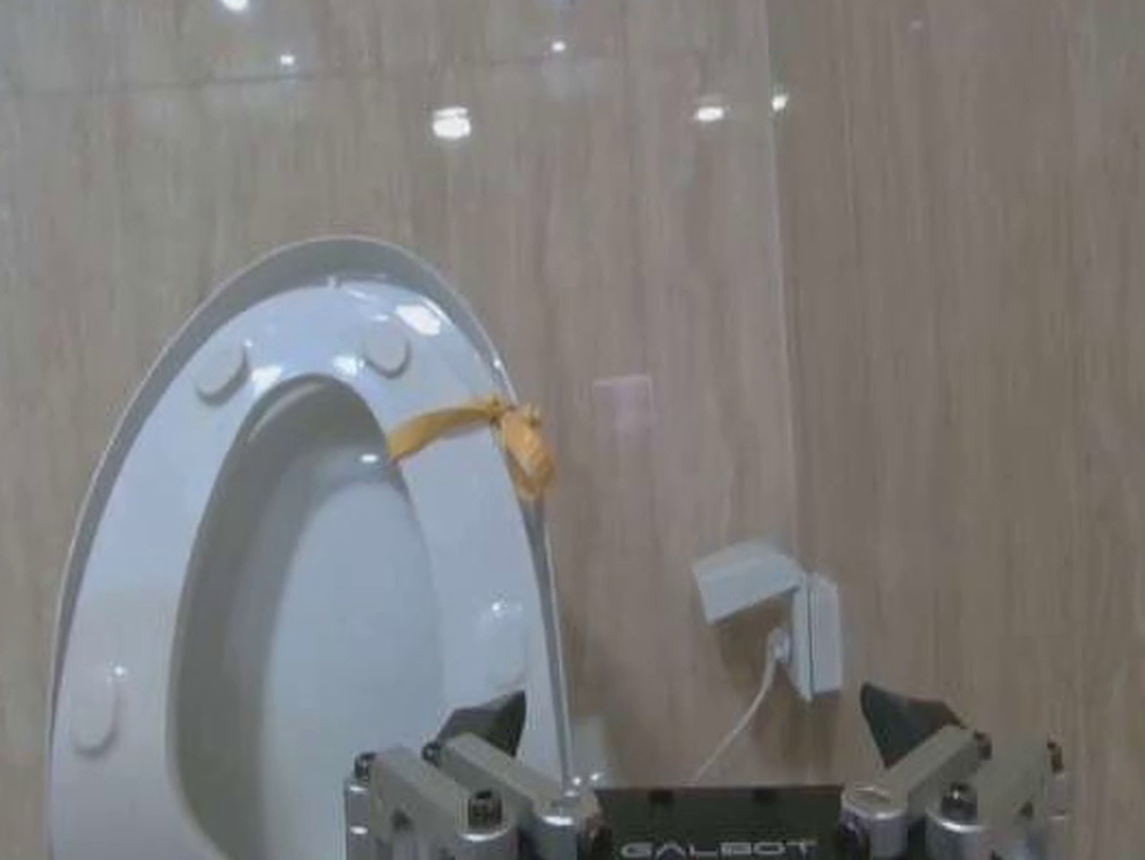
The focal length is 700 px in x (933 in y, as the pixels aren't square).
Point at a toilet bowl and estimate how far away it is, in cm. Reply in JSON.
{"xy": [284, 599], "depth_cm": 59.9}
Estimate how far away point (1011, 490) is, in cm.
46.8
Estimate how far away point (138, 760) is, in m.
0.483
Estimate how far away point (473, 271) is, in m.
0.858
